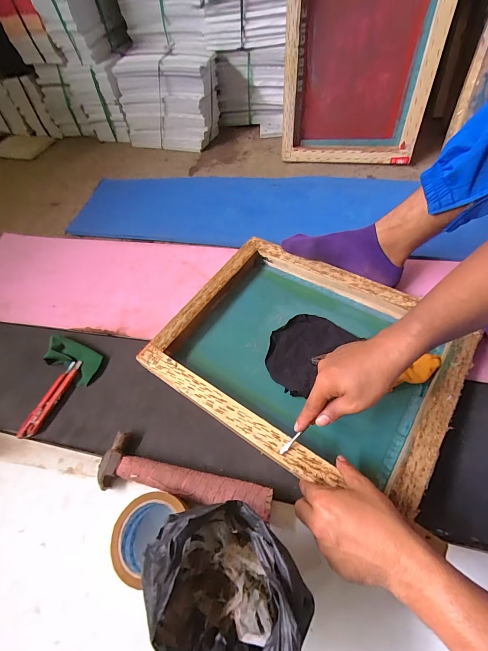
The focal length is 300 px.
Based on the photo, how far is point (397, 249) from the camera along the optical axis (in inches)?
21.27

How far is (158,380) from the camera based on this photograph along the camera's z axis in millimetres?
539

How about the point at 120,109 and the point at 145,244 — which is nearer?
the point at 145,244

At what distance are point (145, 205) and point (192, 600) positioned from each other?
88.5 cm

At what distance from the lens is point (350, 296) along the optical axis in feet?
1.905

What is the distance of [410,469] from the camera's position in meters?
0.394

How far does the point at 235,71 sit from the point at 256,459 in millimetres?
1116

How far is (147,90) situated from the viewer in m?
0.899

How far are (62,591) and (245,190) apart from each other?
2.942ft

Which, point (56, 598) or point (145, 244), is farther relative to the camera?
point (145, 244)

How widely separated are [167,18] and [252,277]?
89.8 cm

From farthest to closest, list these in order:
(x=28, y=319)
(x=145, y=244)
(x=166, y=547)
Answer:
(x=145, y=244)
(x=28, y=319)
(x=166, y=547)

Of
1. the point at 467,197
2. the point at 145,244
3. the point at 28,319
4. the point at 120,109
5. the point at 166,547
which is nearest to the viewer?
the point at 166,547

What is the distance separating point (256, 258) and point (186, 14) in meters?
0.820

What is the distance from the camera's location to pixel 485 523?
392mm

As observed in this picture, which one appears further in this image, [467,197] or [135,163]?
[135,163]

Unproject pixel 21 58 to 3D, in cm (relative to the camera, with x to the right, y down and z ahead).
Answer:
(-69.8, -83.7, 93.1)

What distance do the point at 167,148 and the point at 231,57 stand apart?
0.326 meters

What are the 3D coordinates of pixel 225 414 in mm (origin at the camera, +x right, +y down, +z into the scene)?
(-29, 138, 461)

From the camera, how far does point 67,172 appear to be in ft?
3.337

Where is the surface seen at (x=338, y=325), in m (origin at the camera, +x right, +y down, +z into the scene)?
(0.180, 0.000, 0.566)

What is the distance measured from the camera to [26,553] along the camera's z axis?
408 millimetres

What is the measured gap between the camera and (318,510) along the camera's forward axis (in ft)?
1.084
